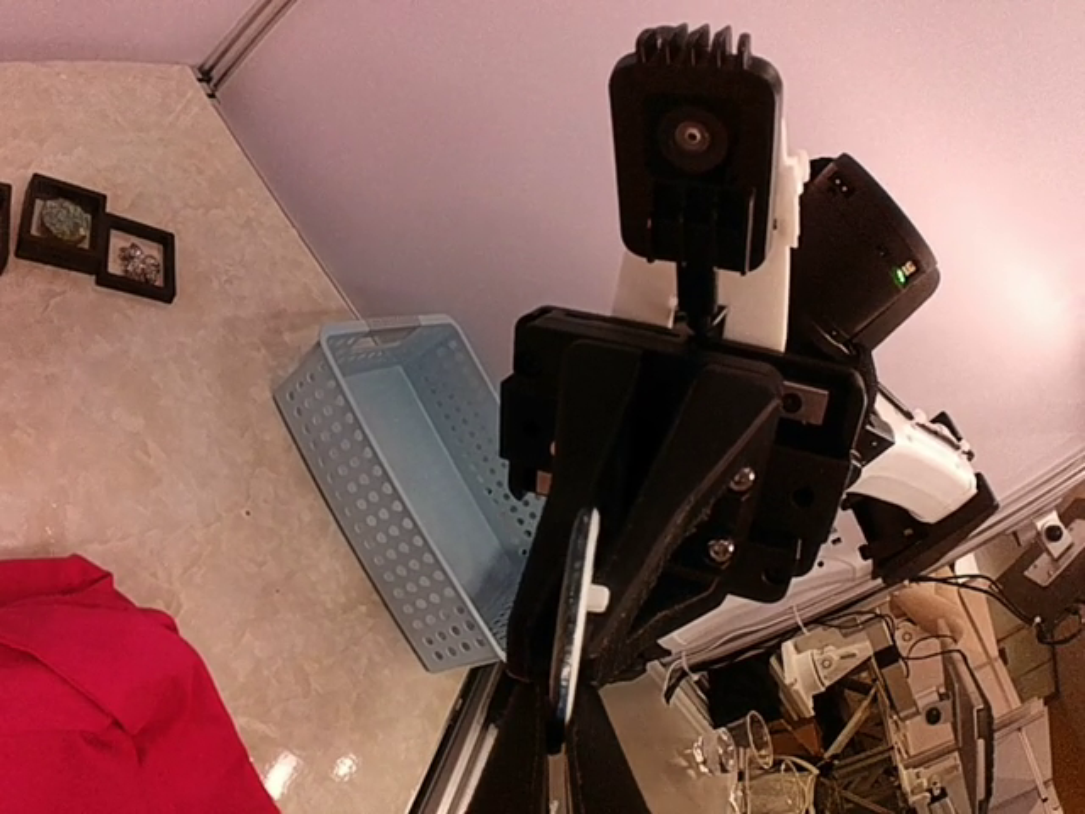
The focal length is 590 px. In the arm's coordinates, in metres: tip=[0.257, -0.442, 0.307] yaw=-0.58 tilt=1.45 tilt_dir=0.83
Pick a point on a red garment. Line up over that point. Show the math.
Red garment: pixel (114, 719)
Going straight down, the gripper lands at: (121, 785)
Offset right in the image ≈ -0.018 m
Offset up in the image ≈ 0.024 m
Image right, in the arm's axes = (cos(yaw), sin(yaw)) = (cos(-0.58), sin(-0.58)) = (0.836, -0.548)
Image up, in the arm's axes = (-sin(yaw), cos(yaw)) = (0.548, 0.836)
Move = offset right * image right + offset up * image up = -0.018 * (0.836, -0.548) + 0.024 * (0.548, 0.836) = (-0.002, 0.030) m
Target = tip + move = (0.257, -0.442) + (-0.002, 0.030) = (0.255, -0.412) m
Distance to move = sqrt((-0.002)^2 + 0.030^2) = 0.030 m
Lined up to begin with (within 0.02 m)? 0.030 >= 0.02, so no
